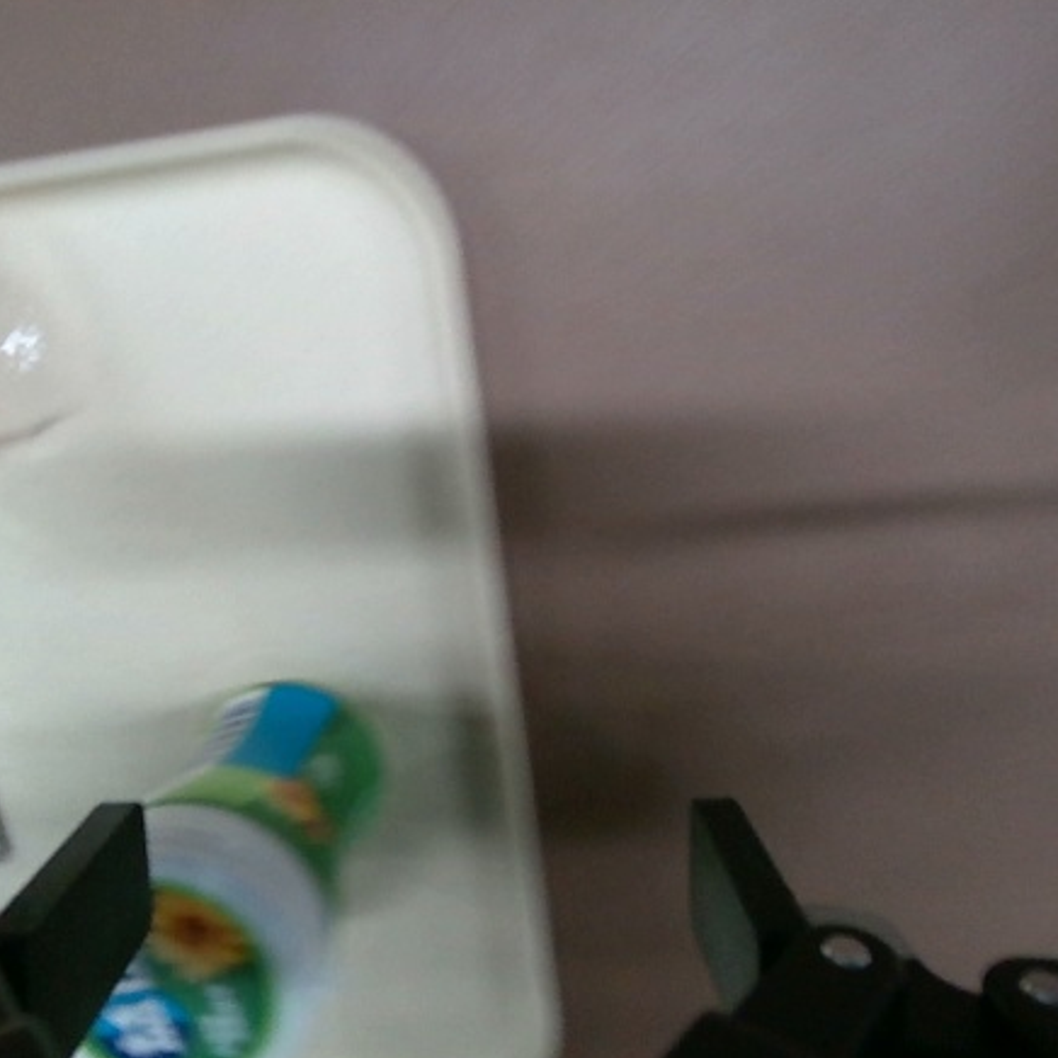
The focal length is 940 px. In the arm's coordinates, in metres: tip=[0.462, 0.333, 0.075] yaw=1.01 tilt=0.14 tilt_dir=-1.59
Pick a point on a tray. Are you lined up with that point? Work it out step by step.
Tray: pixel (251, 501)
Where the gripper would land: (488, 635)
Gap right in the image: about -0.060 m
Gap up in the image: about 0.034 m
Image right, in the arm's axes = (cos(yaw), sin(yaw)) = (cos(1.01), sin(1.01)) = (0.532, 0.847)
Image up, in the arm's axes = (-sin(yaw), cos(yaw)) = (-0.847, 0.532)
Move = gap right * image right + gap up * image up = -0.060 * (0.532, 0.847) + 0.034 * (-0.847, 0.532) = (-0.061, -0.033) m
Goal = tip + move = (0.462, 0.333) + (-0.061, -0.033) = (0.401, 0.300) m
Length of the move = sqrt((-0.061)^2 + (-0.033)^2) = 0.069 m
Lined up (within 0.02 m)? 0.069 >= 0.02, so no
